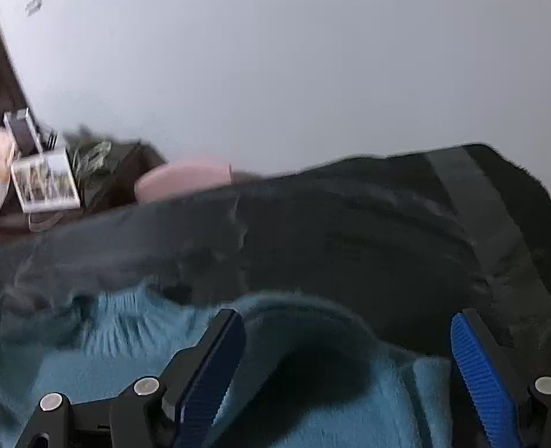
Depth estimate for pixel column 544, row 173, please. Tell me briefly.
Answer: Around 0.701 m.
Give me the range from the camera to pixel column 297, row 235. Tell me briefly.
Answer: It's roughly 0.327 m from the lens.
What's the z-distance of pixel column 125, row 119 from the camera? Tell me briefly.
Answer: It's roughly 0.946 m from the lens.
